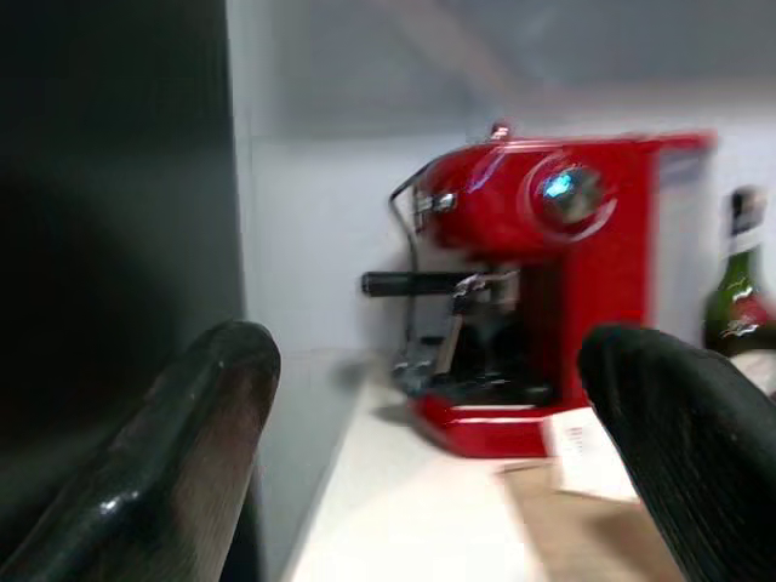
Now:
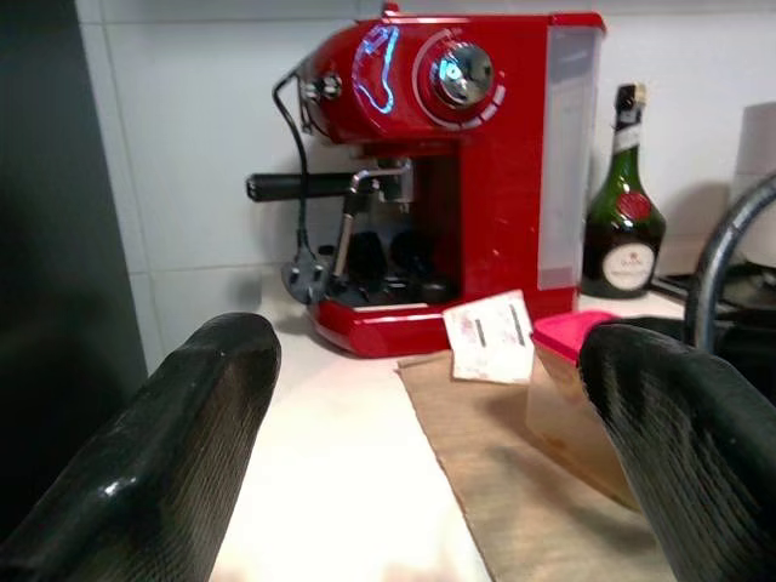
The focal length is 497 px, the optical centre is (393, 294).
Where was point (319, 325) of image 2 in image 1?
[421, 419]
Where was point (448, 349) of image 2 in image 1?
[551, 458]
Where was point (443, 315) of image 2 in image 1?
[545, 420]
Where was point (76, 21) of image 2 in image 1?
[231, 139]
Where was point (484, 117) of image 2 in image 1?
[591, 229]
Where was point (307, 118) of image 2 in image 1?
[420, 223]
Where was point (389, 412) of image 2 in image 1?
[492, 521]
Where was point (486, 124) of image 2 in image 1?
[593, 235]
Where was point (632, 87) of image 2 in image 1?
[748, 191]
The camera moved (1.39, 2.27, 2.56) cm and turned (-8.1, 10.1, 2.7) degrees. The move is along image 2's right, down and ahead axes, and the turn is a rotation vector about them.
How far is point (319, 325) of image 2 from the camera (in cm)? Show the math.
In image 1: (421, 419)
Lens distortion: small
Corrected for the turn = (421, 419) rotated by (8.1, -10.1, -2.7) degrees = (337, 347)
Disparity in y = 347 - 325 = 22 px
Pixels from centre = 347 - 294 = 53 px
Depth = (focal length * move down - pixels from centre * move ahead) / disparity = (497 * 2.27 - 53 * 2.56) / 22 = (1128.19 - 135.68) / 22 = 992.51 / 22 = 45.1 cm
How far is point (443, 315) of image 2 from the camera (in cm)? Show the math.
In image 1: (545, 420)
Lens distortion: small
Corrected for the turn = (545, 420) rotated by (8.1, -10.1, -2.7) degrees = (454, 339)
Disparity in y = 339 - 315 = 24 px
Pixels from centre = 339 - 294 = 45 px
Depth = (focal length * move down - pixels from centre * move ahead) / disparity = (497 * 2.27 - 45 * 2.56) / 24 = (1128.19 - 115.2) / 24 = 1012.99 / 24 = 42.2 cm
